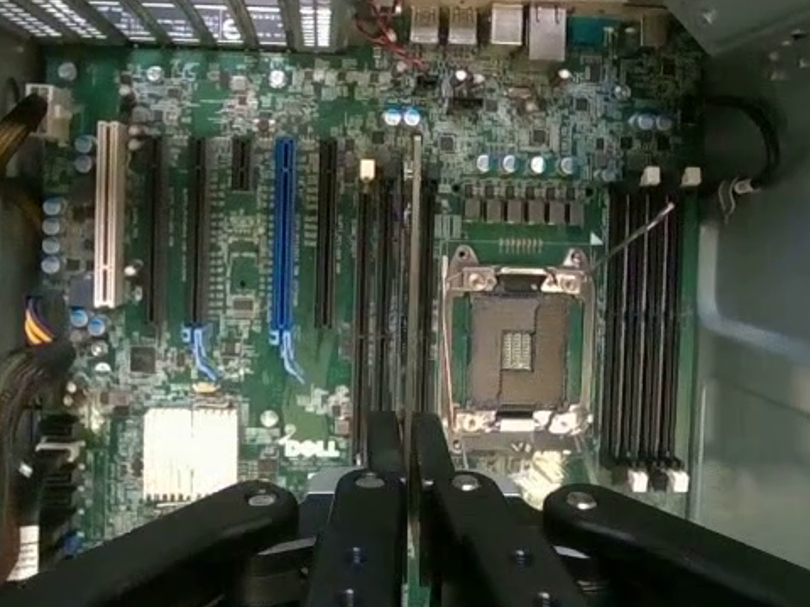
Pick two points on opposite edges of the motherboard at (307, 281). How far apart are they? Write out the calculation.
Actual size ~ 31.3 cm
Opposite edges: (57, 298), (694, 255)
Size in the image = sqrt((694 - 57)**2 + (298 - 255)**2) = 638 px
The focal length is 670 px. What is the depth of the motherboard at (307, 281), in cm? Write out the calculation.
Depth = focal length * actual size / size in the image = 670 * 31.3 / 638 = 32.9 cm
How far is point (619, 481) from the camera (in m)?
0.325
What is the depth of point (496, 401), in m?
0.327
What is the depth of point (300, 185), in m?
0.324
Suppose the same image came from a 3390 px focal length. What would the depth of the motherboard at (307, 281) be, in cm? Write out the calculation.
Depth = focal length * actual size / size in the image = 3390 * 31.3 / 638 = 166.3 cm
